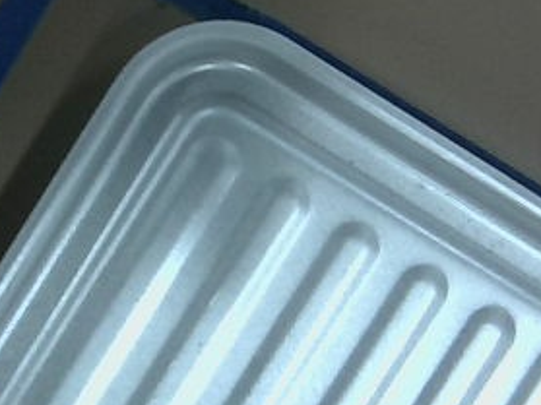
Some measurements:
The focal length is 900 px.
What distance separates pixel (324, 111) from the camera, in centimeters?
21
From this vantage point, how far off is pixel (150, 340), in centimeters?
21
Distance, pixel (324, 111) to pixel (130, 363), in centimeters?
8
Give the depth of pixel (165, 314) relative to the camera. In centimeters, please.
21
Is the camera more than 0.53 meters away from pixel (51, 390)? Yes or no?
no
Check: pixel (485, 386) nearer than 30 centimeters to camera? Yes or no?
yes
